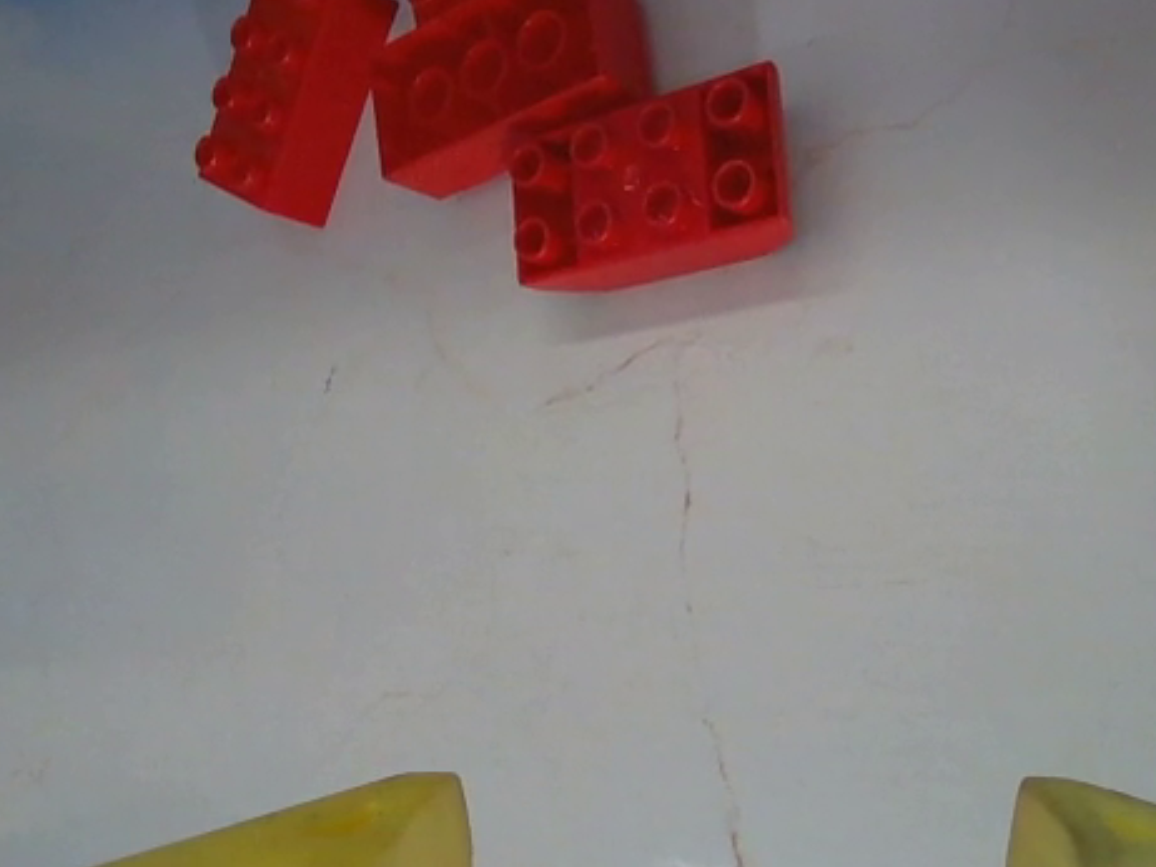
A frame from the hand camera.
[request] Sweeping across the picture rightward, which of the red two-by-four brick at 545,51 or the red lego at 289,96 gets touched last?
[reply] the red two-by-four brick
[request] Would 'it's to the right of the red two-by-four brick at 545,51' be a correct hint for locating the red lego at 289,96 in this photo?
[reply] no
